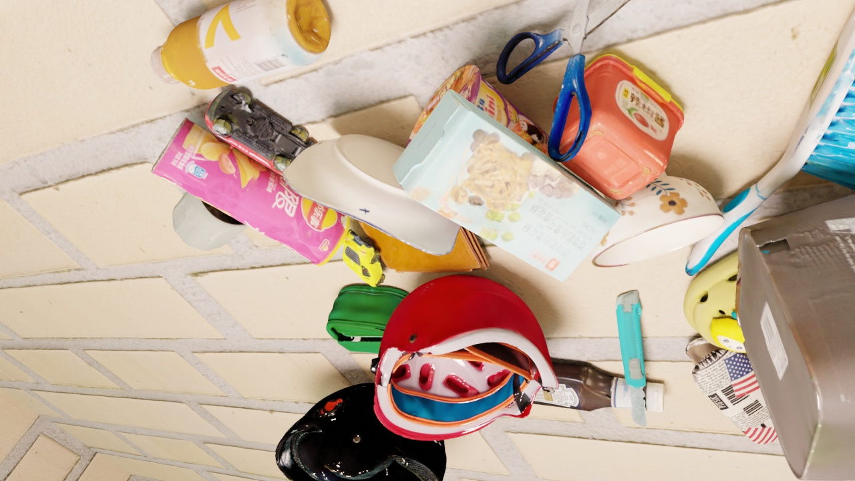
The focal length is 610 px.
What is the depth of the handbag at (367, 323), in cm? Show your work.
Edges: (384, 285), (350, 351)
Actual span ≈ 10.4 cm
Span in pixels = √((384 − 350)² + (351 − 285)²) = 74 px
Distance = focal length × actual span / span in pixels = 610 × 10.4 / 74 = 85.7 cm
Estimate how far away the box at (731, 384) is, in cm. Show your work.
Edges: (689, 342), (775, 440)
Actual span ≈ 14.7 cm
Span in pixels = √((775 − 689)² + (440 − 342)²) = 130 px
Distance = focal length × actual span / span in pixels = 610 × 14.7 / 130 = 69.0 cm
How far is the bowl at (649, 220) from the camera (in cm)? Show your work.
Edges: (591, 261), (710, 193)
Actual span ≈ 12.0 cm
Span in pixels = √((710 − 591)² + (261 − 193)²) = 137 px
Distance = focal length × actual span / span in pixels = 610 × 12.0 / 137 = 53.4 cm
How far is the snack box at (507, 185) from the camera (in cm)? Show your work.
Edges: (417, 131), (590, 252)
Actual span ≈ 16.3 cm
Span in pixels = √((590 − 417)² + (252 − 131)²) = 211 px
Distance = focal length × actual span / span in pixels = 610 × 16.3 / 211 = 47.1 cm
